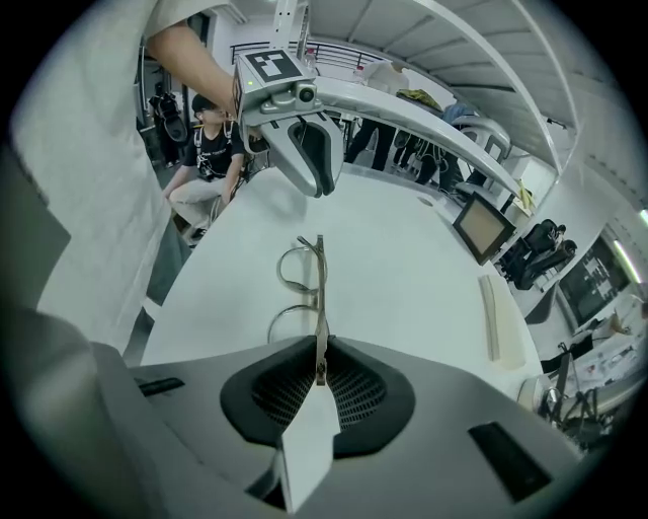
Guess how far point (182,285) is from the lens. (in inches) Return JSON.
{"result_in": 5}

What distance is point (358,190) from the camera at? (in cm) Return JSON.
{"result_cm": 36}

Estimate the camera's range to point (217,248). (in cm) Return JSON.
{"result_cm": 17}

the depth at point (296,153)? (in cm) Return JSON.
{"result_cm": 14}

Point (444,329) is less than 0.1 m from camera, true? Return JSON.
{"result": false}

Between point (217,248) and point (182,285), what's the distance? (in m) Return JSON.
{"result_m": 0.06}

